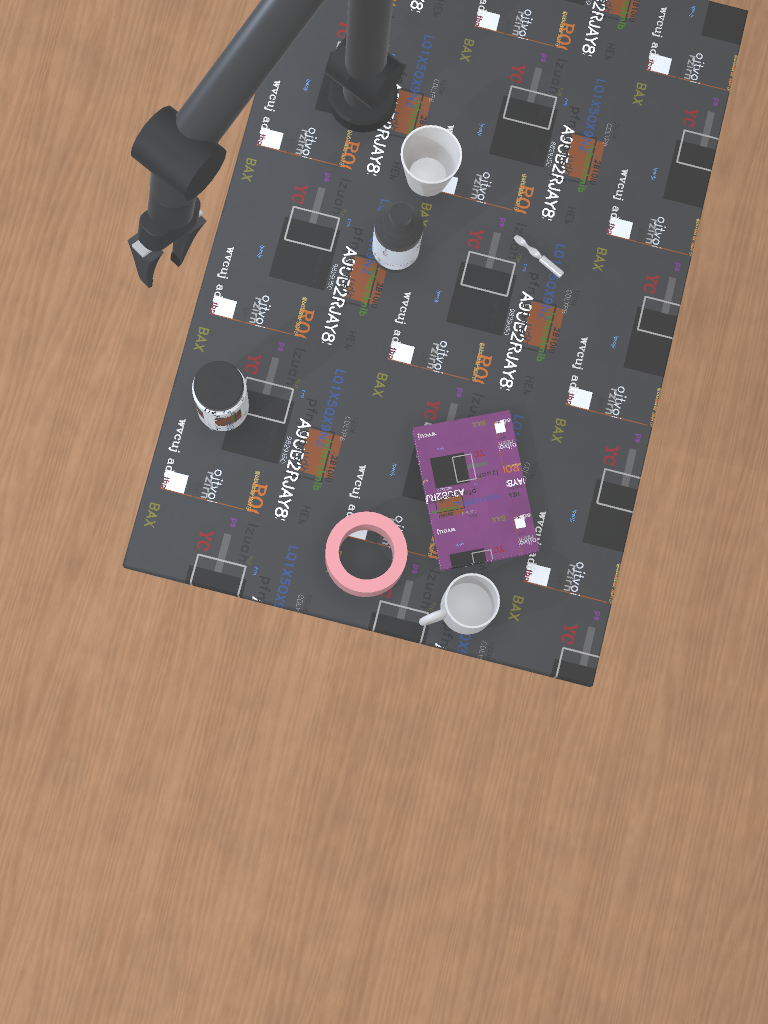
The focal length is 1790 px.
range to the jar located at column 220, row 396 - 2.38 metres
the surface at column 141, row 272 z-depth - 2.26 metres
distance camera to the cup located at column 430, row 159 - 2.58 metres
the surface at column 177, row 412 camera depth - 2.50 metres
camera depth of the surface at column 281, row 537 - 2.48 metres
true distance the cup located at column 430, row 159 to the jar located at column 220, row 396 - 0.50 metres
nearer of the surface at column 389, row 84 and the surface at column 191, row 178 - the surface at column 191, row 178
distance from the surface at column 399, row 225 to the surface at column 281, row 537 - 0.46 metres
